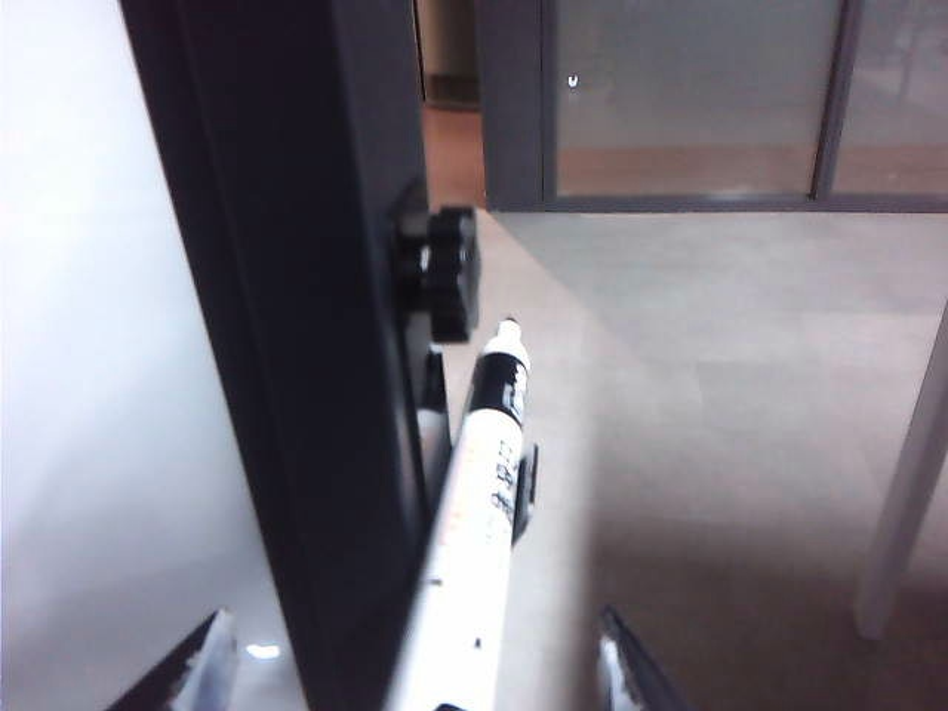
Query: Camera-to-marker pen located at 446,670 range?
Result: around 3.9 inches
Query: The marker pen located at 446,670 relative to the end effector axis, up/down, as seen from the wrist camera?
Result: 0.4 inches down
